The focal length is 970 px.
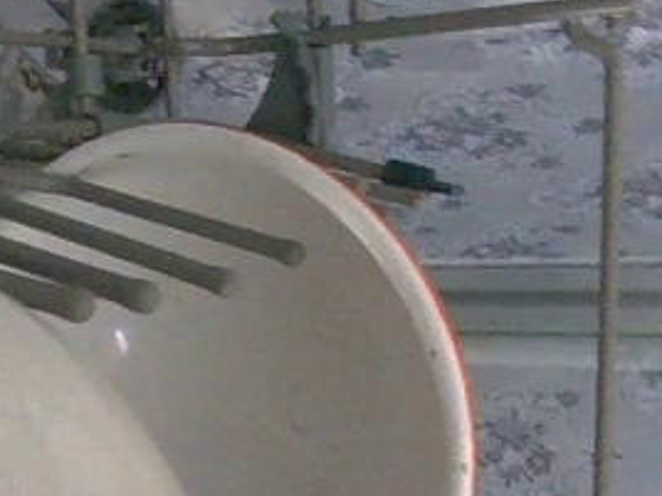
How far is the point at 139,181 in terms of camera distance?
0.185 m

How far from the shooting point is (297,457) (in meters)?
0.186

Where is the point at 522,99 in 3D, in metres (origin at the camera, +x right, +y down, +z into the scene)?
(0.068, -0.053, 0.371)

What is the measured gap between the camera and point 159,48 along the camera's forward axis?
28.4 centimetres

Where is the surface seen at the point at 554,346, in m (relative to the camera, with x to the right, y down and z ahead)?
(0.112, 0.051, 0.506)

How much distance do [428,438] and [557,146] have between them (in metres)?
0.253

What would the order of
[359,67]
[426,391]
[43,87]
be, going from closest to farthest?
[426,391] → [43,87] → [359,67]

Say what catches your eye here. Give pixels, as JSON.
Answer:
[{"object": "tines", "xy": [18, 223]}]

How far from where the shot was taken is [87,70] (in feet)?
0.811

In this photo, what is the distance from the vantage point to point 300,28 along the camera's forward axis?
28.6 centimetres

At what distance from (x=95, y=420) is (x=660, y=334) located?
0.436m

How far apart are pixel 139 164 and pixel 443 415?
7.4 cm

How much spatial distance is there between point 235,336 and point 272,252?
0.083 ft

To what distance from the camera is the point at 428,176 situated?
27.1 centimetres

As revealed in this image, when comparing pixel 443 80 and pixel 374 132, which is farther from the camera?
pixel 374 132

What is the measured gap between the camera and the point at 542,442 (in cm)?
49.7

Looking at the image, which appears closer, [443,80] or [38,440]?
[38,440]

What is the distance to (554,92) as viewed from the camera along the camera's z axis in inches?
14.33
